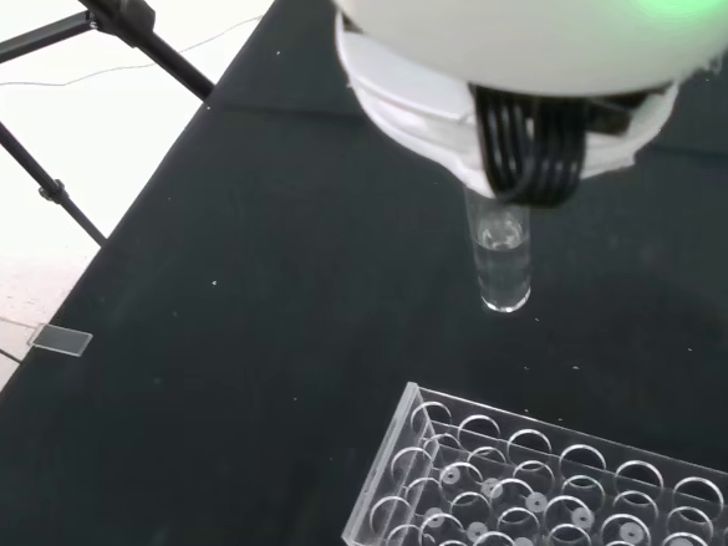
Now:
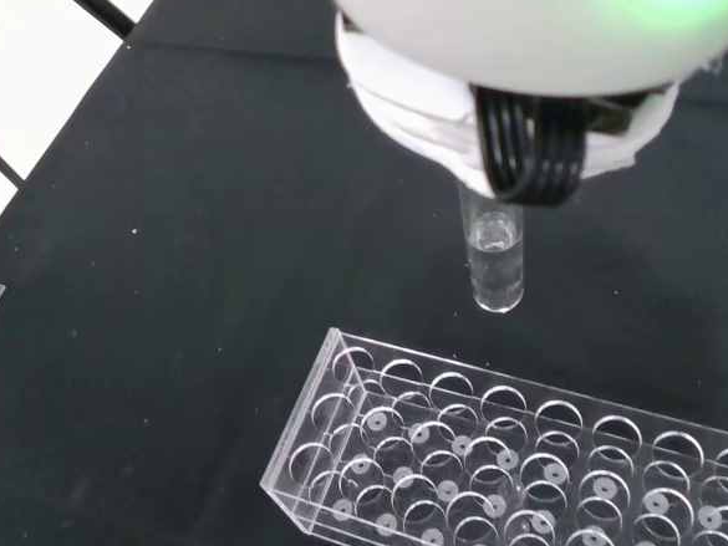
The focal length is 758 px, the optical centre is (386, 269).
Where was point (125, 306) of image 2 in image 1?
[204, 355]
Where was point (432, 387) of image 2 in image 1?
[509, 443]
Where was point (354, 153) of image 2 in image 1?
[424, 208]
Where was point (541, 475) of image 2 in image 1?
[618, 535]
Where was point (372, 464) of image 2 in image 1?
[449, 519]
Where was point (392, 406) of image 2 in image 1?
[468, 460]
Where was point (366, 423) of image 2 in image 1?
[443, 477]
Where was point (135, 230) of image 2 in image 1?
[214, 282]
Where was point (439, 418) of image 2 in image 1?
[515, 474]
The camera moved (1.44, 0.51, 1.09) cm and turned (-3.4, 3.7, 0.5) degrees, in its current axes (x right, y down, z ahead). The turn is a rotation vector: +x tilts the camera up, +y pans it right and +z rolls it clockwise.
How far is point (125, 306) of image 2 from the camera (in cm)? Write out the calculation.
Match in image 1: (204, 355)
Lens distortion: small
With the camera's turn undone = (204, 355) rotated by (3.4, -3.7, -0.5) degrees = (153, 313)
Parallax in x = 153 − 125 = 28 px
Pixels from centre = 153 − 386 = -233 px
Depth = (focal length × move right − pixels from centre × move ahead) ÷ parallax = (758 × 1.44 − (-233) × 1.09) ÷ 28 = (1091.52 − (-253.97)) ÷ 28 = 1345.49 ÷ 28 = 48.1 cm
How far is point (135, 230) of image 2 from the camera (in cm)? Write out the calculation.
Match in image 1: (214, 282)
Lens distortion: small
With the camera's turn undone = (214, 282) rotated by (3.4, -3.7, -0.5) degrees = (161, 239)
Parallax in x = 161 − 135 = 26 px
Pixels from centre = 161 − 386 = -225 px
Depth = (focal length × move right − pixels from centre × move ahead) ÷ parallax = (758 × 1.44 − (-225) × 1.09) ÷ 26 = (1091.52 − (-245.25)) ÷ 26 = 1336.77 ÷ 26 = 51.4 cm
